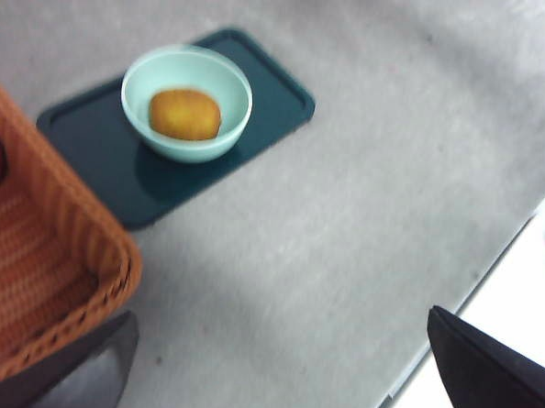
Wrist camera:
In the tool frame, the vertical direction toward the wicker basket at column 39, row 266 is down.
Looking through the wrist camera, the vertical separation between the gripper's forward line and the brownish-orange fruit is 1 inch up.
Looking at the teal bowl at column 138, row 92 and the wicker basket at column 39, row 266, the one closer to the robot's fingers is the wicker basket.
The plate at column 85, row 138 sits 15 inches from the gripper's fingertips.
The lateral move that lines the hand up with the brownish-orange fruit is 4 inches left.
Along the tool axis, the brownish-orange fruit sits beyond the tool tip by 12 inches.
